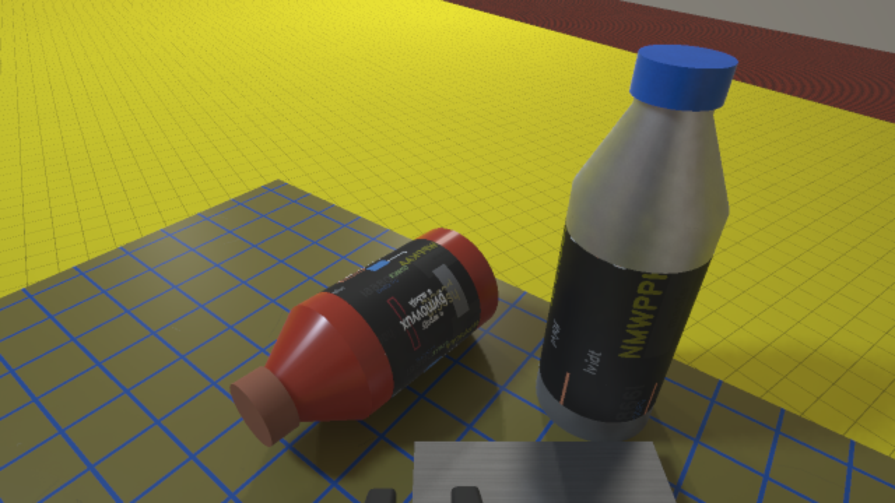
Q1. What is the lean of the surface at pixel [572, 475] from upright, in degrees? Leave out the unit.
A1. 90

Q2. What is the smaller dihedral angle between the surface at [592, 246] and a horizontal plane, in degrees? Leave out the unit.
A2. 90

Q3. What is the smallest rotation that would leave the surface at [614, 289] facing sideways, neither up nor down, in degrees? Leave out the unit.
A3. 0

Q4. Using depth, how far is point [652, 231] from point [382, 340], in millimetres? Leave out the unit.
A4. 115

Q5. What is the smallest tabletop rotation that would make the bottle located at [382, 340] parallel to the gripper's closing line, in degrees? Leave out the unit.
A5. 46

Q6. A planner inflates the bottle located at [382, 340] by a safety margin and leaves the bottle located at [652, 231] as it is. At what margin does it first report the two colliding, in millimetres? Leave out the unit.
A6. 31

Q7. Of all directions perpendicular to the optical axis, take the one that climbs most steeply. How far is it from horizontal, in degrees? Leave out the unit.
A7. 55

